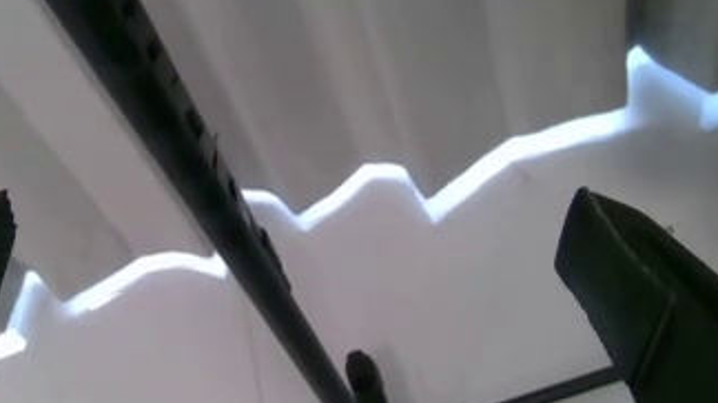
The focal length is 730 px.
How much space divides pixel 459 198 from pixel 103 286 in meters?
0.538

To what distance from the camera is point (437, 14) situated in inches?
34.41

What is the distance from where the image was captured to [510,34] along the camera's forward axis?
0.919 meters

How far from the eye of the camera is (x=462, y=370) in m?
0.883

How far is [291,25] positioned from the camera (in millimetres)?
854

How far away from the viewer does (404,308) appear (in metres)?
0.946

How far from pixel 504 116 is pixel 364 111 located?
19.1 centimetres

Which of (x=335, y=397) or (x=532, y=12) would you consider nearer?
(x=335, y=397)

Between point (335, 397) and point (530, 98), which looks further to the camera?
point (530, 98)

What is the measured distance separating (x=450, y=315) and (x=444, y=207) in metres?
0.166

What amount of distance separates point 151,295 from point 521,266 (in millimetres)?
512

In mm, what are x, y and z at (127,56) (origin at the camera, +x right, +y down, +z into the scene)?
(-92, -58, 281)

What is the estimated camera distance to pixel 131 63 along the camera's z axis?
0.283 metres

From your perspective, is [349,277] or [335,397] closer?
[335,397]

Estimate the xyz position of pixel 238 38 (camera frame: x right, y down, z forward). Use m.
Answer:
(-0.143, -0.191, 0.846)

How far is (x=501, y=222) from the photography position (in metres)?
0.996

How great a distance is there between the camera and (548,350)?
88.1 centimetres

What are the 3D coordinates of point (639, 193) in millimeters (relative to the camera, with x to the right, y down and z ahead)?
(345, -8, 982)

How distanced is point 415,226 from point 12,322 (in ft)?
2.078

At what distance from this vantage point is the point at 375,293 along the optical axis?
3.175ft

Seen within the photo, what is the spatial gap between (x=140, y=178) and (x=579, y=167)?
58.4cm
